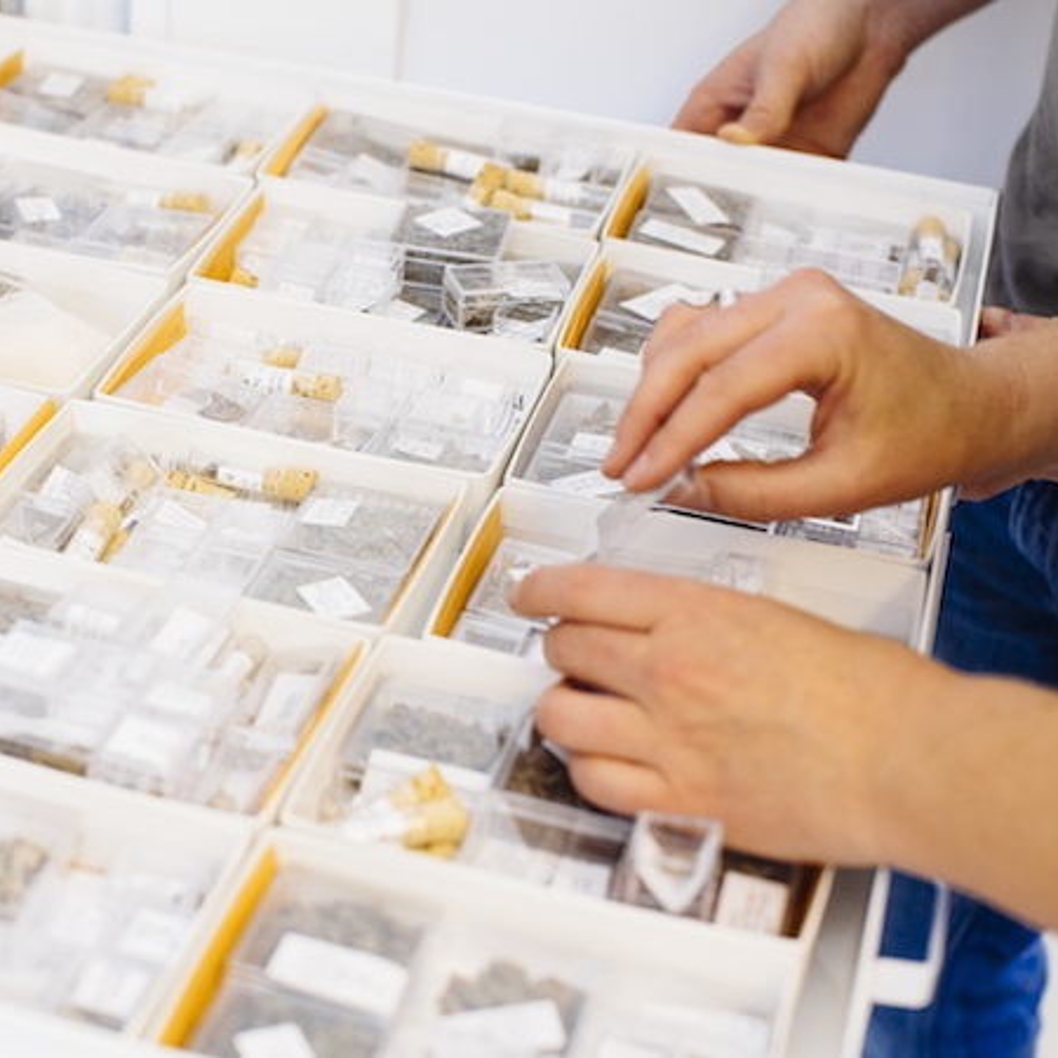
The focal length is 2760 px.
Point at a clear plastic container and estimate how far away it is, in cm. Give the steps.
Location: (335, 943)
Edges: (250, 925), (414, 960)
Size in pixels = √((414 - 250)² + (960 - 925)²) = 168 px
Actual size ≈ 5.2 cm
Depth = focal length × actual size / size in pixels = 2760 × 5.2 / 168 = 85.4 cm
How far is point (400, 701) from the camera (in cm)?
95.8
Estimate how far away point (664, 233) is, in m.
1.23
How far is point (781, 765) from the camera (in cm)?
84.0
